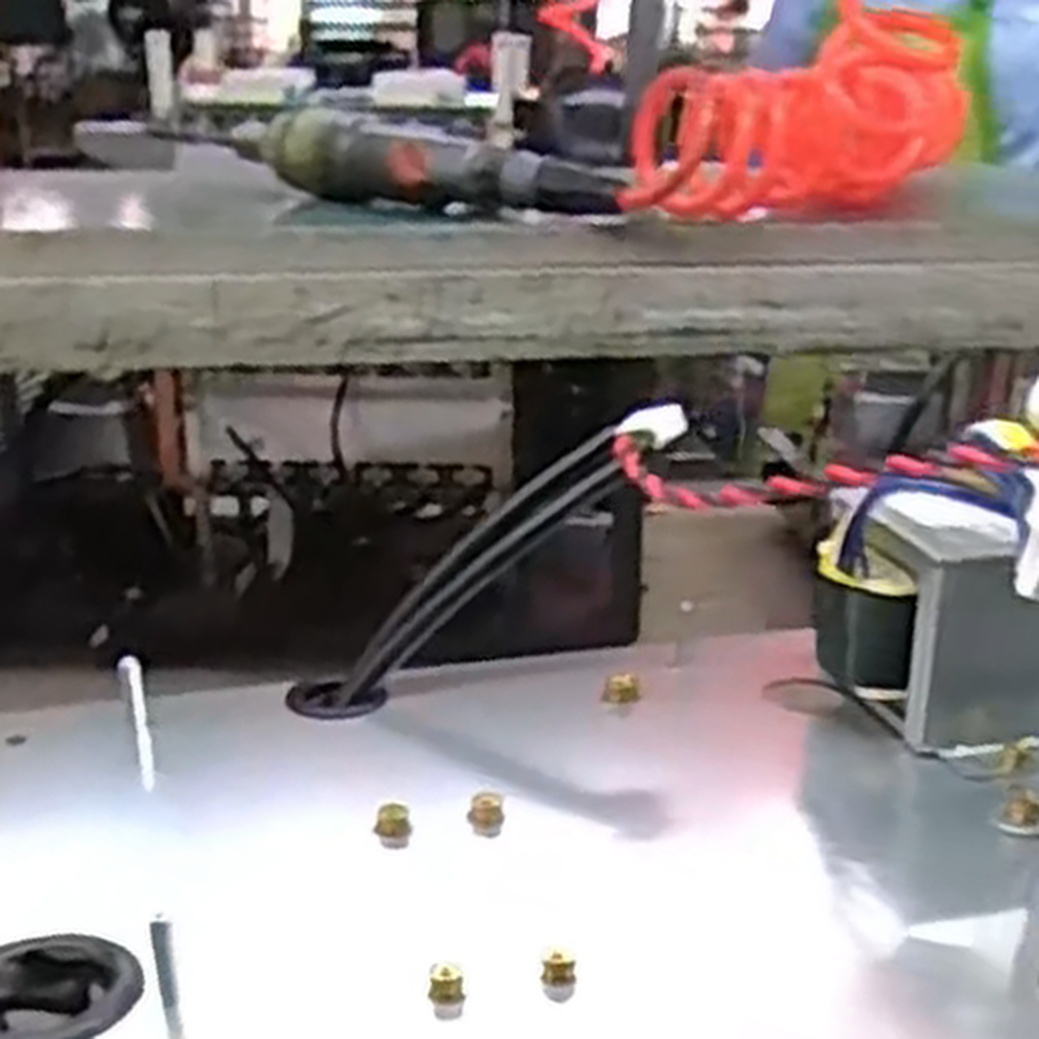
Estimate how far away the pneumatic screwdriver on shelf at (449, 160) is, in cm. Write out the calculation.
Opposite edges: (230, 140), (621, 195)
Real size ≈ 19.0 cm
Size in the image = sqrt((621 - 230)^2 + (195 - 140)^2) = 395 px
Focal length ≈ 1500 px
Distance from the camera = focal length * real size / size in the image = 1500 * 19.0 / 395 = 72.2 cm
